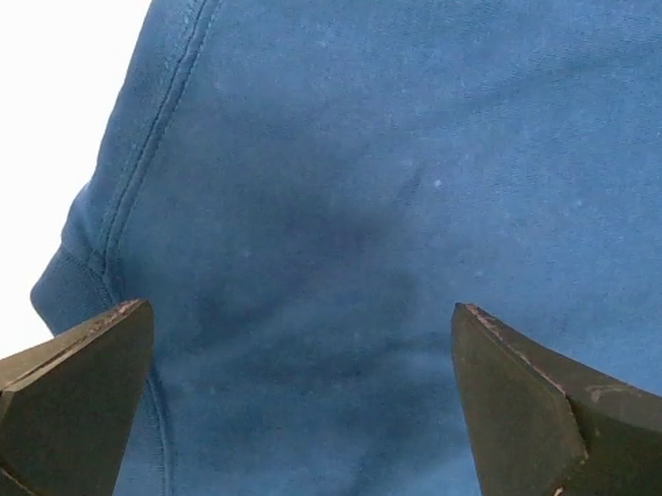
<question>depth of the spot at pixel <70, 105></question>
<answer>159 millimeters</answer>
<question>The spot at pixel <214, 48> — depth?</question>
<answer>156 millimeters</answer>
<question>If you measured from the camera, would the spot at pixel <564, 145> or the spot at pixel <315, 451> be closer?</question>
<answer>The spot at pixel <564, 145></answer>
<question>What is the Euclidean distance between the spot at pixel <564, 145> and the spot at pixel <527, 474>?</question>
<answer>111 millimeters</answer>
